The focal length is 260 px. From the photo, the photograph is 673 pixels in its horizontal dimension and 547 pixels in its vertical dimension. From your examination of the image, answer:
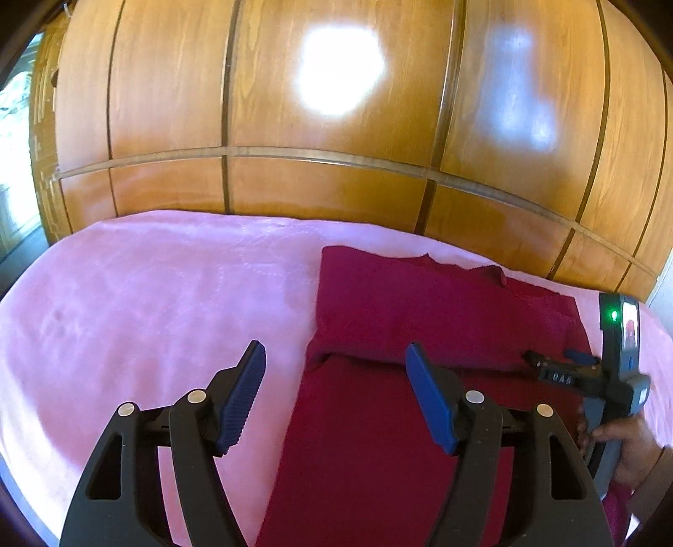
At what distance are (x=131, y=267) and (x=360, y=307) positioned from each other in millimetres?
347

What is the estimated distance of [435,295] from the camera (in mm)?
280

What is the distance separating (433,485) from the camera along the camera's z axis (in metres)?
0.149

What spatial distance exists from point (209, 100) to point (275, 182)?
8.59 inches

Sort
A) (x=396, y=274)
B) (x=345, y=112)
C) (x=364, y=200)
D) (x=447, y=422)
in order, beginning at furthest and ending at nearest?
(x=364, y=200), (x=345, y=112), (x=396, y=274), (x=447, y=422)

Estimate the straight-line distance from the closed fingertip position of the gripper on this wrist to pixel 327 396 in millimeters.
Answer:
97

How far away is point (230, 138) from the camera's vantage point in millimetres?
400

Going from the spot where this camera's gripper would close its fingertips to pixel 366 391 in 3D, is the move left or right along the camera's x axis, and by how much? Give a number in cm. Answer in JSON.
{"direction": "right", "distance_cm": 2.6}

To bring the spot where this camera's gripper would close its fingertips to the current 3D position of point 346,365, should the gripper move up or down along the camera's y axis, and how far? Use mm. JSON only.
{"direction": "down", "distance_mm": 42}

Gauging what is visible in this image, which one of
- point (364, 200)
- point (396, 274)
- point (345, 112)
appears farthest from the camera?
point (364, 200)

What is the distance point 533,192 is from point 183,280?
625 millimetres

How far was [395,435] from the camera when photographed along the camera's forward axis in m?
0.185

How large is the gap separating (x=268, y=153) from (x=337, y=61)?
208mm

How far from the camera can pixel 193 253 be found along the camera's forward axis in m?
0.353

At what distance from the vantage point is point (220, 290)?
0.298m

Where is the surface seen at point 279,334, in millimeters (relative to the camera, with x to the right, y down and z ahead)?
(-59, 55, 261)

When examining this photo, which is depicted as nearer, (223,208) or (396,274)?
(396,274)

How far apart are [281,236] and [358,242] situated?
12.6 cm

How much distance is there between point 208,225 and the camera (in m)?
0.425

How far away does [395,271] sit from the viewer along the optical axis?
0.303 meters

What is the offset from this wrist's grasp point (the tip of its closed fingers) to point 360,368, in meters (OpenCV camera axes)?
(0.022, 0.045, 0.096)

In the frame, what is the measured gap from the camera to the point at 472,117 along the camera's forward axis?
1.084 ft

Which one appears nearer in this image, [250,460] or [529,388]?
[250,460]

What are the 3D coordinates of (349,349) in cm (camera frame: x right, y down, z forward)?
(1.1, 6.1, 22.8)

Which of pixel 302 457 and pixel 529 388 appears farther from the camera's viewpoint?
pixel 529 388

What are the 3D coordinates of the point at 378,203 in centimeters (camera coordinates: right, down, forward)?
(7.6, -14.1, 45.4)

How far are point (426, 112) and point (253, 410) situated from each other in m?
0.469
